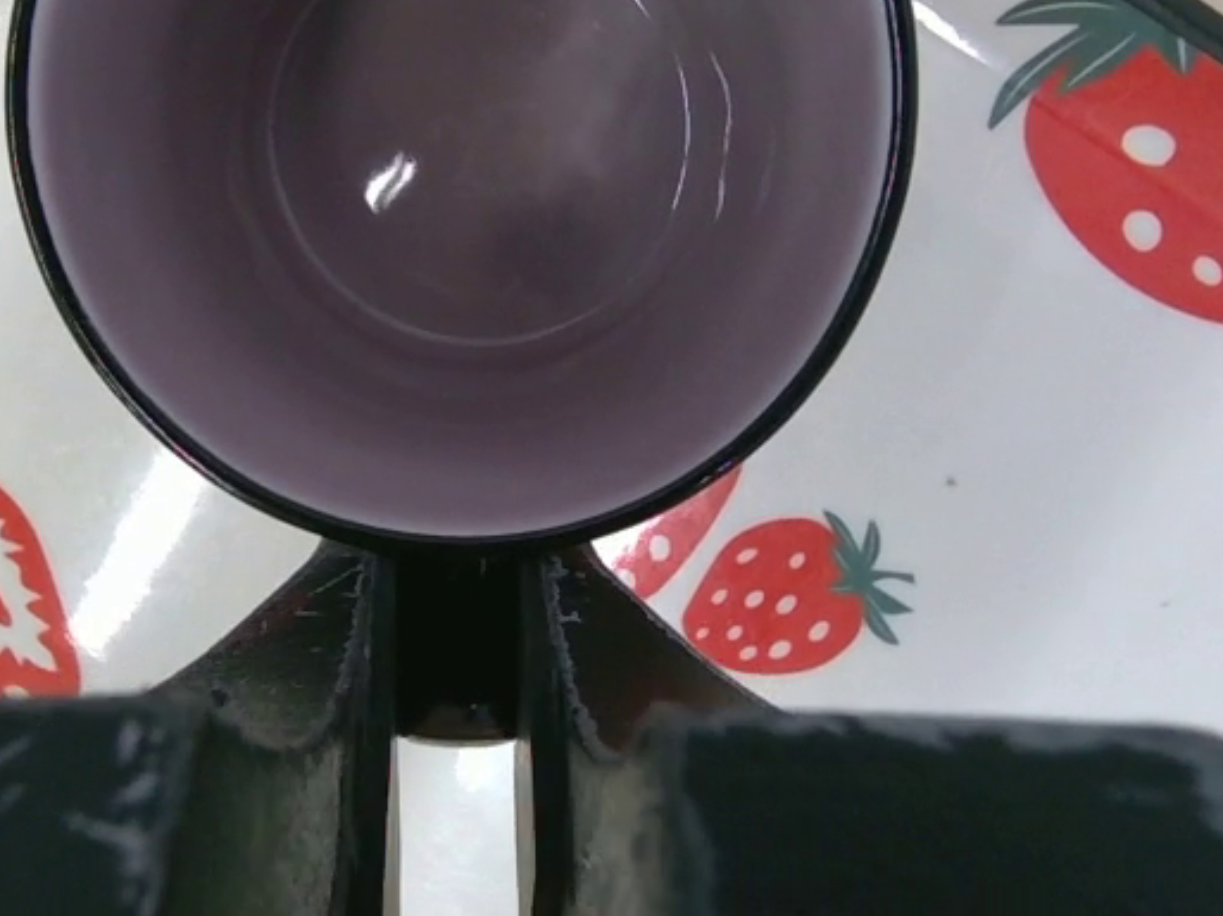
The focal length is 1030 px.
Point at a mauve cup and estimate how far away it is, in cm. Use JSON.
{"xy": [458, 77], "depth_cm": 13.8}
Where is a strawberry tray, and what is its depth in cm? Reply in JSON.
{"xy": [1124, 493], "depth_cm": 19.7}
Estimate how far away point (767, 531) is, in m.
0.198
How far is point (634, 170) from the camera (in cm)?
14.0
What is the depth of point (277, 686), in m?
0.076
